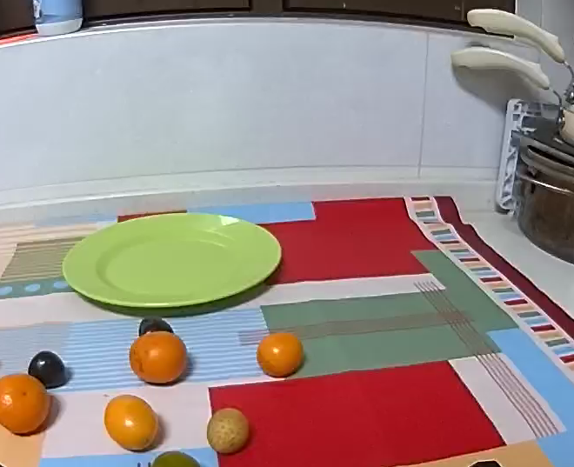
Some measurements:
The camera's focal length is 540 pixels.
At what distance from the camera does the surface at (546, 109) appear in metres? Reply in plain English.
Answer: The scene depth at the surface at (546, 109) is 0.668 meters.
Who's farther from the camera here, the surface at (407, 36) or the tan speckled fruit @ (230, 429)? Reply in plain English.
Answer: Of the surface at (407, 36) and the tan speckled fruit @ (230, 429), the more remote from the camera is the surface at (407, 36).
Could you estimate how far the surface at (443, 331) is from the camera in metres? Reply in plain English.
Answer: The photo places the surface at (443, 331) at a depth of 0.434 meters.
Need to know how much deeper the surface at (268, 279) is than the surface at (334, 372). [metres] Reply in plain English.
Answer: With the surface at (334, 372) set to zero depth, the surface at (268, 279) sits at 0.136 meters.
